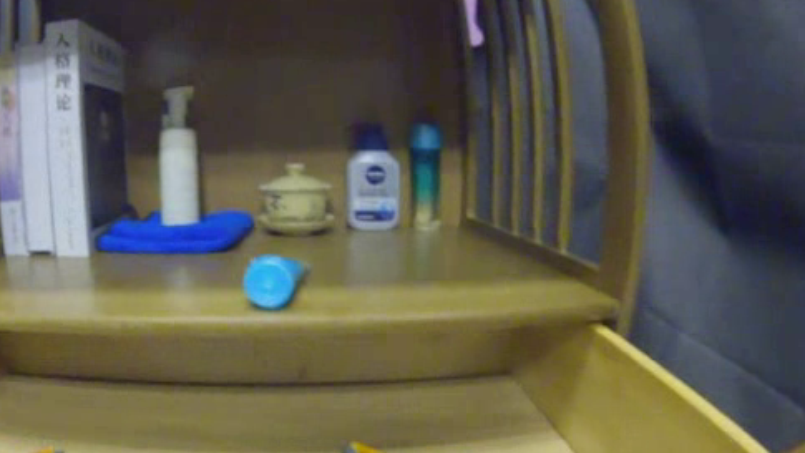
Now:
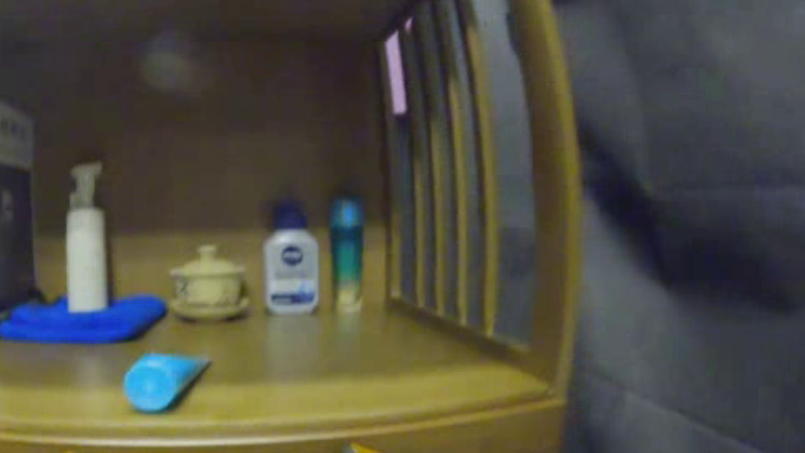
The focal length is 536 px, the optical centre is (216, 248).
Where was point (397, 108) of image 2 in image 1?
[474, 41]
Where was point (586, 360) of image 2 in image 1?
[646, 298]
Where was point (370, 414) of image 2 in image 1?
[451, 317]
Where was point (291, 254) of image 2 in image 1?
[373, 173]
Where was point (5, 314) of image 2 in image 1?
[105, 228]
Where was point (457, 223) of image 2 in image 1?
[530, 150]
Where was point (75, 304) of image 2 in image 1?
[169, 219]
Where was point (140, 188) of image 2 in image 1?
[229, 110]
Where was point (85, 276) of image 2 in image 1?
[178, 192]
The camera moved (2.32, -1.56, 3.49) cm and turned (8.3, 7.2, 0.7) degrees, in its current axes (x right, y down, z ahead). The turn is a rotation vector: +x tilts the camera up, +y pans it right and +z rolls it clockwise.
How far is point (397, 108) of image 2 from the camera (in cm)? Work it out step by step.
Match in image 1: (474, 41)
Lens distortion: too large to triangulate
Depth ~ 55.8 cm
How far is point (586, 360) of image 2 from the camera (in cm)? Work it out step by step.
Match in image 1: (646, 298)
Lens distortion: too large to triangulate
Depth ~ 67.7 cm
